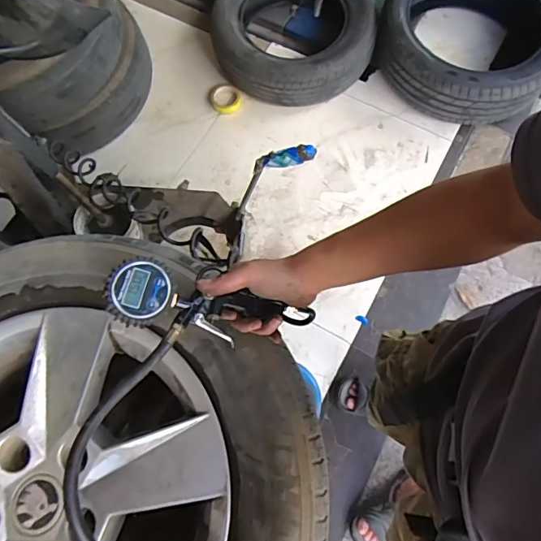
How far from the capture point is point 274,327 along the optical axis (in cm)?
52.4

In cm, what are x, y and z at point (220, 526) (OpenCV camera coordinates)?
(-4.9, 25.5, 51.3)

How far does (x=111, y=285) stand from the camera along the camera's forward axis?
467 millimetres

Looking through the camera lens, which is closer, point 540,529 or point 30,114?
point 540,529

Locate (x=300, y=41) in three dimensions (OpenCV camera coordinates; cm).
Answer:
(11.7, -87.8, 164.0)

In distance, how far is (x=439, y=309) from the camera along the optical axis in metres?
1.36

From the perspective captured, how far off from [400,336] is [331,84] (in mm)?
951

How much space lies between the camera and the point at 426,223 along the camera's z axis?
0.46 meters

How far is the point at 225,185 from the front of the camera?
1504mm

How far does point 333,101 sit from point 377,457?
3.625ft

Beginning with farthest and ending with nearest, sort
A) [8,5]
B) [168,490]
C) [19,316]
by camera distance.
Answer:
1. [19,316]
2. [168,490]
3. [8,5]

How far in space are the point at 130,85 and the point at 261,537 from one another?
4.380ft

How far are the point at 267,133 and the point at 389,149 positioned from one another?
421 mm

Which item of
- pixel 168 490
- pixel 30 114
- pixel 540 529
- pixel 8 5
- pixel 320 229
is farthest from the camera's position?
pixel 320 229

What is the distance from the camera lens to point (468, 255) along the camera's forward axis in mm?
460

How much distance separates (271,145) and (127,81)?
1.664ft

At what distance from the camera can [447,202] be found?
446 millimetres

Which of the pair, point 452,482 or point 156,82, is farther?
point 156,82

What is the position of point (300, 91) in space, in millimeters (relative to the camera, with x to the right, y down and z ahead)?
(102, -594, 1443)

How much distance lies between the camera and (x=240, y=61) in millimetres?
1426

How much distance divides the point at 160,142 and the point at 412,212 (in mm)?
1236

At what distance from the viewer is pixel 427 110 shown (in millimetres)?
1491

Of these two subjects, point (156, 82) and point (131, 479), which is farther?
point (156, 82)
